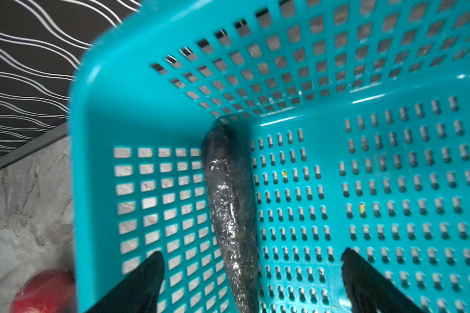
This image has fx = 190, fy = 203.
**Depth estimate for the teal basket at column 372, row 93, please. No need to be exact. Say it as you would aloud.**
Thirteen centimetres

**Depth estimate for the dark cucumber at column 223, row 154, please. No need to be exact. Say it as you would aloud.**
Fourteen centimetres

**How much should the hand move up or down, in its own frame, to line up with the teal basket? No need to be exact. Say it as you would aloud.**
Six centimetres up

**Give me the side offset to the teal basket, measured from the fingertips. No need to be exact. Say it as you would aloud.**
Nine centimetres right

